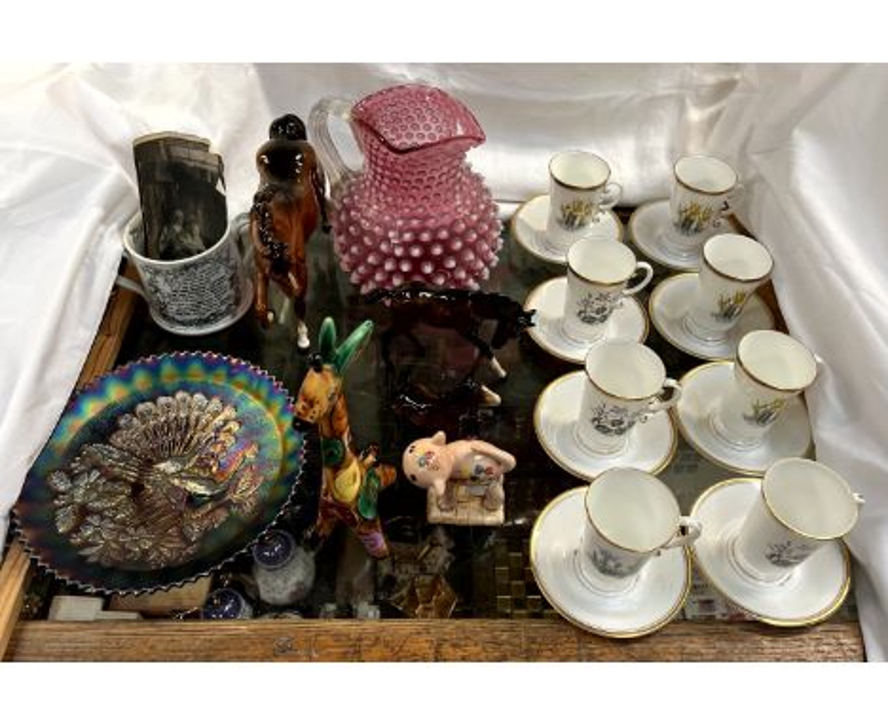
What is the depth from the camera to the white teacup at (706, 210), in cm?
89.1
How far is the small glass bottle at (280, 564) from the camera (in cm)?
64.7
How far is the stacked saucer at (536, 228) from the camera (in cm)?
92.7
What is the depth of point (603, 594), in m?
0.630
